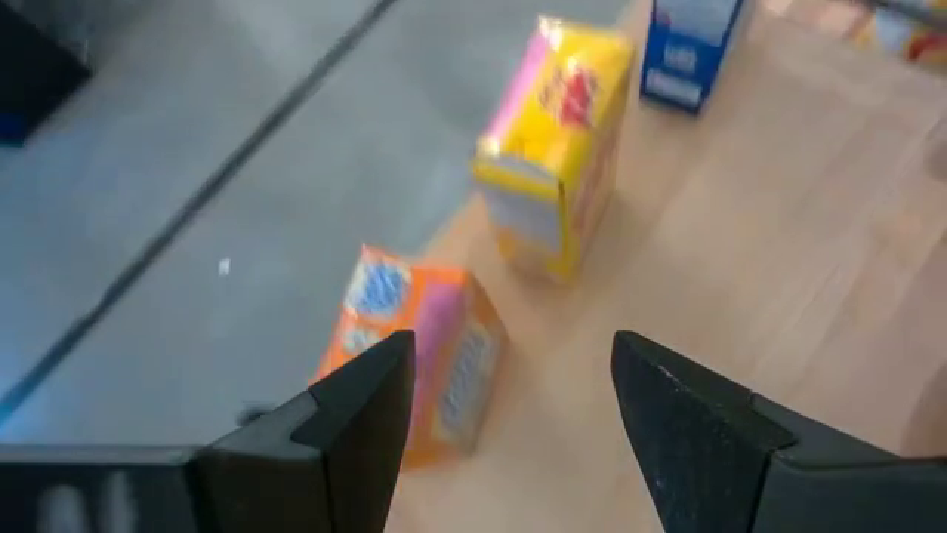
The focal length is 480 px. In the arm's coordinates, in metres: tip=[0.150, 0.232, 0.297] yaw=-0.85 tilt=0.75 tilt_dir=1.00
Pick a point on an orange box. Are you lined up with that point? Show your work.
Orange box: at (425, 298)
Spot straight below the gripper: (572, 413)
Offset right in the picture ≈ -0.039 m
Offset up in the picture ≈ 0.029 m
Picture right, in the arm's axes = (cos(yaw), sin(yaw)) = (cos(-0.85), sin(-0.85)) = (0.660, -0.751)
Picture up, in the arm's axes = (-sin(yaw), cos(yaw)) = (0.751, 0.660)
Move = offset right × picture right + offset up × picture up = -0.039 × (0.660, -0.751) + 0.029 × (0.751, 0.660) = (-0.004, 0.048) m
Target = tip + move = (0.150, 0.232) + (-0.004, 0.048) = (0.146, 0.280) m
Length of the move = √((-0.004)² + 0.048²) = 0.048 m
Lined up (within 0.02 m)? 0.048 ≥ 0.02, so no
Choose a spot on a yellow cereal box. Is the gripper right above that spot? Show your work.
Yellow cereal box: at (543, 162)
Spot straight below the gripper: (572, 413)
Offset right in the picture ≈ 0.004 m
Offset up in the picture ≈ 0.076 m
Picture right, in the arm's axes = (cos(yaw), sin(yaw)) = (cos(-0.85), sin(-0.85)) = (0.660, -0.751)
Picture up, in the arm's axes = (-sin(yaw), cos(yaw)) = (0.751, 0.660)
Move = offset right × picture right + offset up × picture up = 0.004 × (0.660, -0.751) + 0.076 × (0.751, 0.660) = (0.060, 0.047) m
Target = tip + move = (0.150, 0.232) + (0.060, 0.047) = (0.210, 0.279) m
Length of the move = √(0.060² + 0.047²) = 0.076 m
Lined up (within 0.02 m)? 0.076 ≥ 0.02, so no
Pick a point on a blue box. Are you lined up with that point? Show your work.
Blue box: at (696, 28)
Spot straight below the gripper: (572, 413)
Offset right in the picture ≈ 0.080 m
Offset up in the picture ≈ 0.181 m
Picture right, in the arm's axes = (cos(yaw), sin(yaw)) = (cos(-0.85), sin(-0.85)) = (0.660, -0.751)
Picture up, in the arm's axes = (-sin(yaw), cos(yaw)) = (0.751, 0.660)
Move = offset right × picture right + offset up × picture up = 0.080 × (0.660, -0.751) + 0.181 × (0.751, 0.660) = (0.189, 0.059) m
Target = tip + move = (0.150, 0.232) + (0.189, 0.059) = (0.339, 0.291) m
Length of the move = √(0.189² + 0.059²) = 0.198 m
Lined up (within 0.02 m)? 0.198 ≥ 0.02, so no
